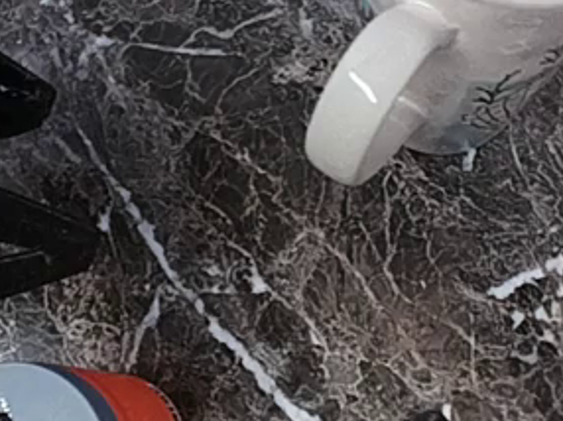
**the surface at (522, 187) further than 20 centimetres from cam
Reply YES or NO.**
YES

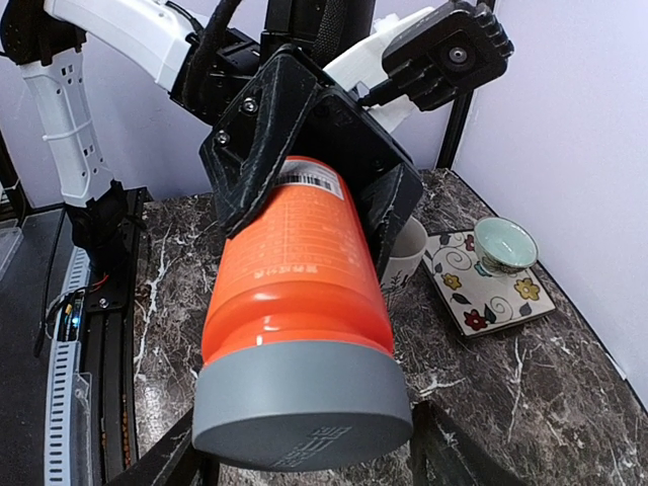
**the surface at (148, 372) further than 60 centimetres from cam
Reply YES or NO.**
NO

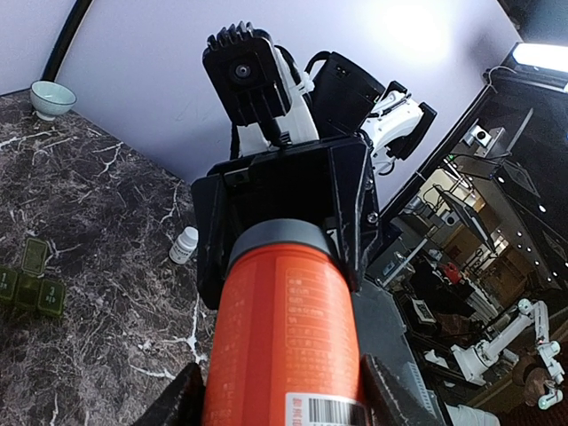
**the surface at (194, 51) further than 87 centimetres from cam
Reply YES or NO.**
NO

